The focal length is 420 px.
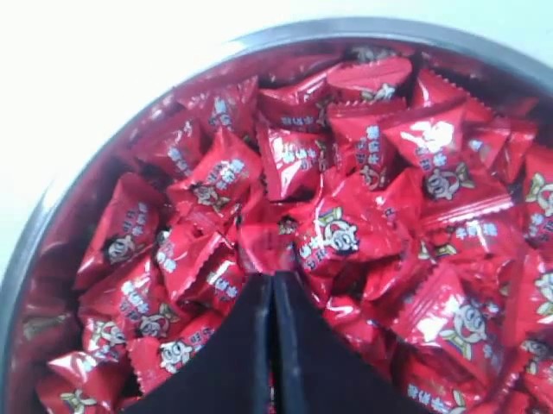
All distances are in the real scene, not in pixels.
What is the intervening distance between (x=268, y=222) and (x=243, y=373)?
92 mm

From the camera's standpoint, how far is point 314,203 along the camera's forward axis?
15.6cm

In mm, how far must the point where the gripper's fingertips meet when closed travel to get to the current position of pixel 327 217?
37

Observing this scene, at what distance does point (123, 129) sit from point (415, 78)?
110 millimetres

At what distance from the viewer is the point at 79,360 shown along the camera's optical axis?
15.0 centimetres

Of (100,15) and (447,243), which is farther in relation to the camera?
(100,15)

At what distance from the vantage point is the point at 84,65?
0.214 m

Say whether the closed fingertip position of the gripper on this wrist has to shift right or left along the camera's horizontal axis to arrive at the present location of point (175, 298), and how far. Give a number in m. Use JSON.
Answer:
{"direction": "left", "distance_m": 0.036}

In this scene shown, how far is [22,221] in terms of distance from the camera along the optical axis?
0.645 feet

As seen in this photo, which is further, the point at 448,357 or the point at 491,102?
the point at 491,102

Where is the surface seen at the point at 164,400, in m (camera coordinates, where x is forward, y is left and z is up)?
(0.061, 0.016, -0.030)

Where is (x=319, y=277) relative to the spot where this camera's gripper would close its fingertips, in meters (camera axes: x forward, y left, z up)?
(0.023, -0.015, 0.002)

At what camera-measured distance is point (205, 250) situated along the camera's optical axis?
0.158 metres

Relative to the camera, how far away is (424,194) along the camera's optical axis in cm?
15.1

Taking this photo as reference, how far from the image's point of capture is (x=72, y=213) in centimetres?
16.2

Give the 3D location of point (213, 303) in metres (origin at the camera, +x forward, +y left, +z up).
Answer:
(0.160, 0.023, -0.043)

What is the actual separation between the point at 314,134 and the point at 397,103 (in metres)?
0.034

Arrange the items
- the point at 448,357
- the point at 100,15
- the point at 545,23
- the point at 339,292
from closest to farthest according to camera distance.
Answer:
the point at 448,357 → the point at 339,292 → the point at 545,23 → the point at 100,15

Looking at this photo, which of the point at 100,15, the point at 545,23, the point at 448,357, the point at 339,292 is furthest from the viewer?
the point at 100,15

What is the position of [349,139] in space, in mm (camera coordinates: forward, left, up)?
(159, -28, 18)

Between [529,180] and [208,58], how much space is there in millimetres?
123

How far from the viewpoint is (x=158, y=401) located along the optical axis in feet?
0.200

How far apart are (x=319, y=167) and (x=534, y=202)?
76mm

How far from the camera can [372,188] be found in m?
0.166

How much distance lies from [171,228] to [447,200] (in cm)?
10.4

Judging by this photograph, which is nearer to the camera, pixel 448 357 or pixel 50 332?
pixel 448 357

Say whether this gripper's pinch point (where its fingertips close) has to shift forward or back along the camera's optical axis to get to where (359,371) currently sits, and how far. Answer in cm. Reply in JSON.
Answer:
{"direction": "back", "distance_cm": 4.9}
